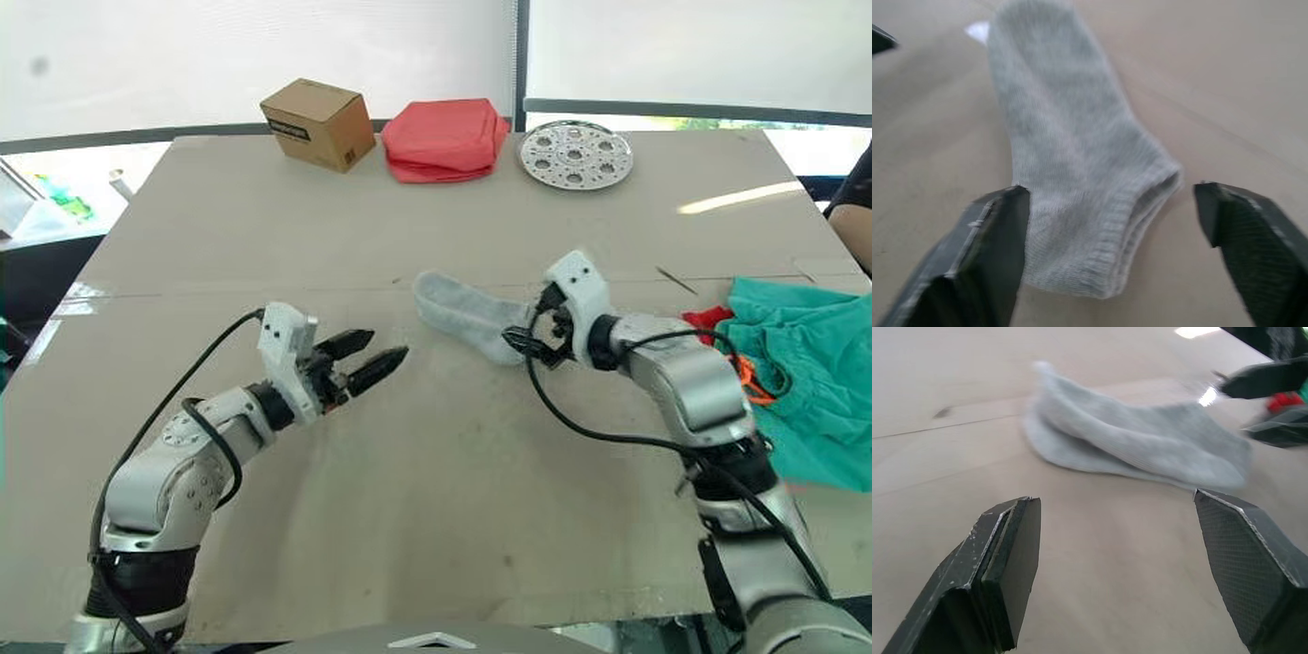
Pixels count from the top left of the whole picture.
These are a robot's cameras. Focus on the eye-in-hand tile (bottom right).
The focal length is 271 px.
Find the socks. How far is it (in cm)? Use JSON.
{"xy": [1138, 446], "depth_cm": 19.8}
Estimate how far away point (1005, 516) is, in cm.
7.3
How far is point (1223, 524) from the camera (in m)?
0.078
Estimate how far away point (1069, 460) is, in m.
0.185
